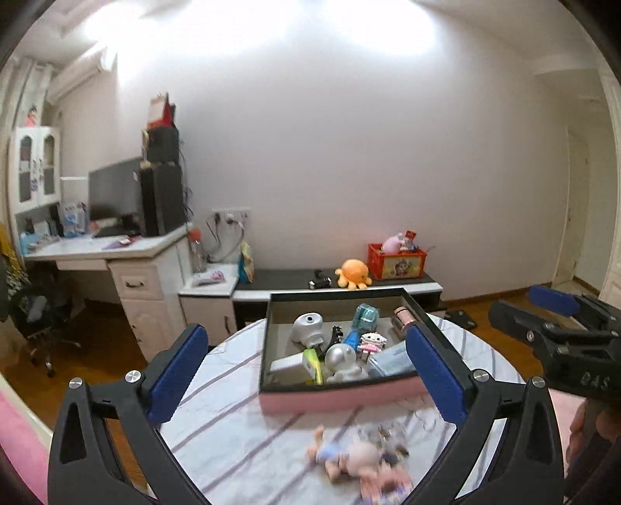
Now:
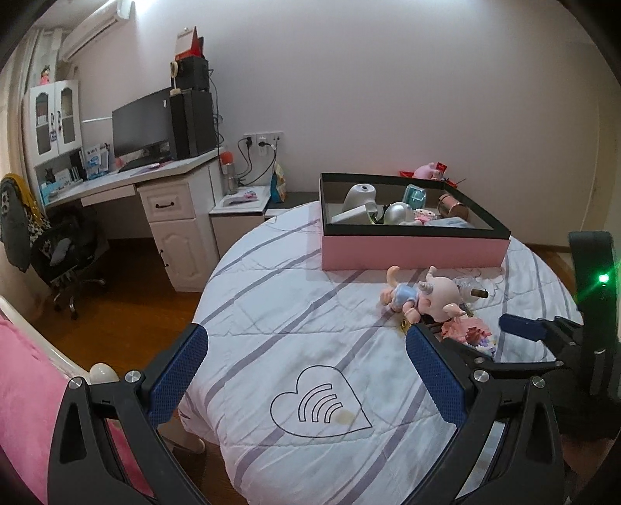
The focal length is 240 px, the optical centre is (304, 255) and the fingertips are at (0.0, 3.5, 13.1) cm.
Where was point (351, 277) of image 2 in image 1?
[287, 424]
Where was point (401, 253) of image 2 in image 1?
[337, 399]
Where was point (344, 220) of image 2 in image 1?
[282, 370]
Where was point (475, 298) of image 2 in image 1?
[399, 450]
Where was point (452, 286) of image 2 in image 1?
[369, 452]
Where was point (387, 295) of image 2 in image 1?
[312, 451]
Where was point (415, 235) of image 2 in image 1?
[349, 387]
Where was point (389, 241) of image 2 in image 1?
[324, 394]
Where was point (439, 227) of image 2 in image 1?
[374, 378]
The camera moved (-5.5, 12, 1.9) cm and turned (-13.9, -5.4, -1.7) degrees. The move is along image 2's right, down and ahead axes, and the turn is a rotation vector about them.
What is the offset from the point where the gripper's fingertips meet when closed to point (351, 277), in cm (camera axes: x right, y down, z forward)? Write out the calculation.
Match in image 1: (287, 424)
Lens distortion: too large to triangulate
Depth ≈ 27.1 cm
Right of the camera = (x - centre x) · depth / focal length = (351 - 304) · 27.1 / 240 = 5.3 cm
Down from the camera = (y - centre y) · depth / focal length = (277 - 255) · 27.1 / 240 = 2.5 cm
Offset = (right, down, depth) - fingertips = (5.3, 2.5, 27.1) - (0.0, 3.5, 13.1) = (5.3, -1.0, 14.0) cm
Between the fingers? no
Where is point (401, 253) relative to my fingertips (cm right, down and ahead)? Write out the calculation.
Match in image 1: (337, 399)
Lens distortion: too large to triangulate
Depth ≈ 27.2 cm
Right of the camera ≈ 11.7 cm
Down from the camera ≈ -0.3 cm
Offset = (right, down, depth) - fingertips = (11.7, -0.3, 27.2) - (0.0, 3.5, 13.1) = (11.7, -3.8, 14.1) cm
Between the fingers? no
